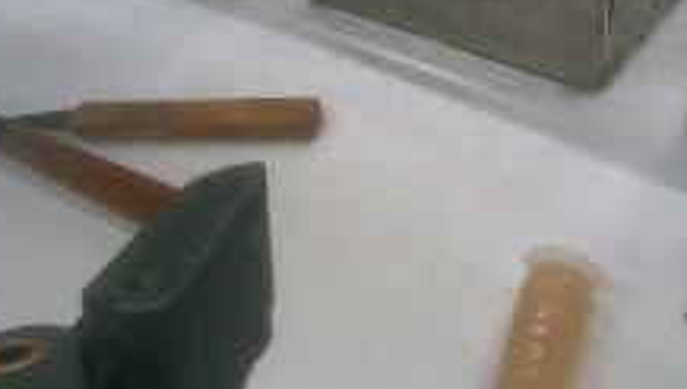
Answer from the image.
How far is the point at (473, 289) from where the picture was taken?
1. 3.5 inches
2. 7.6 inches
2.
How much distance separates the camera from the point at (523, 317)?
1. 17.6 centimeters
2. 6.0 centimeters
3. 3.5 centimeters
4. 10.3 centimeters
1.
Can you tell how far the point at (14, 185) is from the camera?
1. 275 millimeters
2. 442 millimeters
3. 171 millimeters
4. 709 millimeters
1.
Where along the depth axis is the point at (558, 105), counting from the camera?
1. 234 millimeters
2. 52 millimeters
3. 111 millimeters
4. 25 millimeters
1.
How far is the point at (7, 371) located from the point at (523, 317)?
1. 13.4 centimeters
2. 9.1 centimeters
1.
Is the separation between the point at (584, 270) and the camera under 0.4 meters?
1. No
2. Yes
2.
